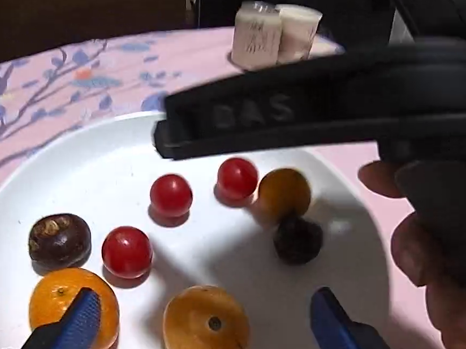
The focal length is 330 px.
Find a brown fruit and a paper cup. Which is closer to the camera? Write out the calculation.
Brown fruit: at (204, 328), depth ~ 14.3 cm
Paper cup: at (300, 22), depth ~ 39.8 cm
Comparison: 14.3 < 39.8
Answer: brown fruit
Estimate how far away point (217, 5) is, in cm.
104.4
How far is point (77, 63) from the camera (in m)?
0.415
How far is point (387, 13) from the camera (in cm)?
124.8
